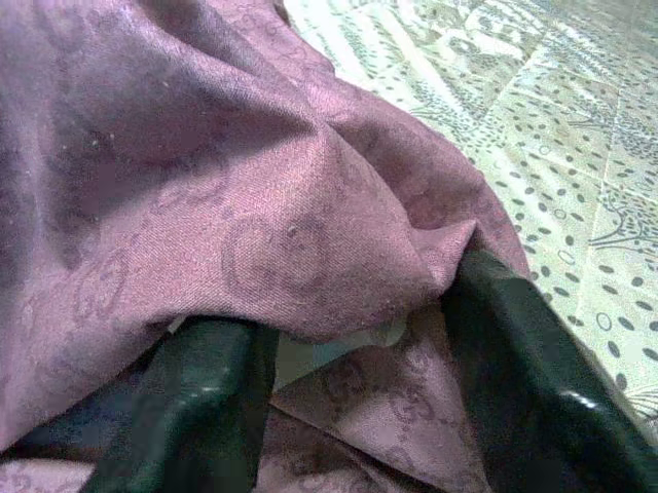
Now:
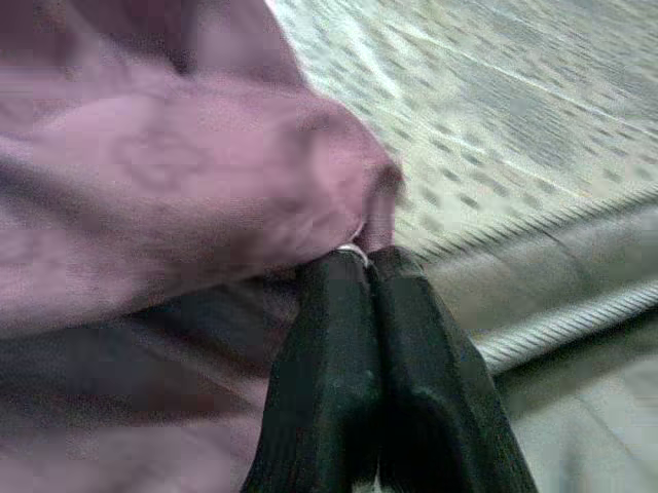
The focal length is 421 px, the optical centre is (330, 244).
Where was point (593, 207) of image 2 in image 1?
out of view
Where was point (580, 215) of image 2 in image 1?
out of view
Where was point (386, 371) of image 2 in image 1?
on the gripper
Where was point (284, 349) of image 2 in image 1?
on the gripper
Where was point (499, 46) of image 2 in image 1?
[640, 175]
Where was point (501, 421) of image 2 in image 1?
on the gripper
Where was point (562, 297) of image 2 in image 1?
out of view
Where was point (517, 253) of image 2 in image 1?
out of view
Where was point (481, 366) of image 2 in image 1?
on the gripper
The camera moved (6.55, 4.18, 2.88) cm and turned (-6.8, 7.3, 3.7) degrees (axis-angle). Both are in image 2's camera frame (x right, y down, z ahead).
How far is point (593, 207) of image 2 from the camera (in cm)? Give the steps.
Match in image 1: out of view, so can't triangulate
Depth ≈ 22.5 cm
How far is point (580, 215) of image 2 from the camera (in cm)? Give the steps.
Match in image 1: out of view, so can't triangulate
Depth ≈ 21.9 cm
